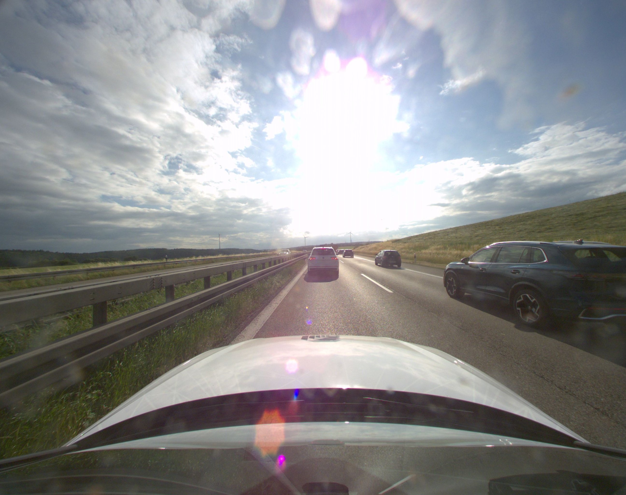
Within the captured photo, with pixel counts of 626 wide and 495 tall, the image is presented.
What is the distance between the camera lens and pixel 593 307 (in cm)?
351

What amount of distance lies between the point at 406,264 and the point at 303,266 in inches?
397

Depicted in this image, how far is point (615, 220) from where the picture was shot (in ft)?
105

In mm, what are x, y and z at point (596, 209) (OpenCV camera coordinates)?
(55612, -7251, 46630)

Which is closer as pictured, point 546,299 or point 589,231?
point 546,299

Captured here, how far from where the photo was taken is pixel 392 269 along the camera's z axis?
57.4ft

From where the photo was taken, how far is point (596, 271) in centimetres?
350

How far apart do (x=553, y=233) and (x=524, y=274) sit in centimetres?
4209

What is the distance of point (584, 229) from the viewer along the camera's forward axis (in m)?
31.2

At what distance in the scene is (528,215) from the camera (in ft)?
222

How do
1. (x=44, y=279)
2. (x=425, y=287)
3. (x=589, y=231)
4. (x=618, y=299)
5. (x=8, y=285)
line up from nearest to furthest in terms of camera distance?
(x=618, y=299) → (x=425, y=287) → (x=8, y=285) → (x=44, y=279) → (x=589, y=231)

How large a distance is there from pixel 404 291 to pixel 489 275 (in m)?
3.03

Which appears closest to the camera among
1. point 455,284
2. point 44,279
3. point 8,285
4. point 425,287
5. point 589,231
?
point 455,284

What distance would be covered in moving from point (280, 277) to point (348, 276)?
436 centimetres

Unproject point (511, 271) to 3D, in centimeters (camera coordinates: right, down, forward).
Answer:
(410, 53, 494)

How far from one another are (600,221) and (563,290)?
157 feet

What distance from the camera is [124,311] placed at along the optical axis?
4.59 m

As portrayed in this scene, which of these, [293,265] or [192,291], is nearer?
[192,291]

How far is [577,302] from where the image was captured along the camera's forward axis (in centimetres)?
368

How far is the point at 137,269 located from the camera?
2080 cm

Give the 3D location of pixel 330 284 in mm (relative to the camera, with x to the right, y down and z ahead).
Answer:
(568, 1611, 10035)

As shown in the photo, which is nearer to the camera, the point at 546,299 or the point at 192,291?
the point at 546,299

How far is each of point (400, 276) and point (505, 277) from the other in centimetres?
758
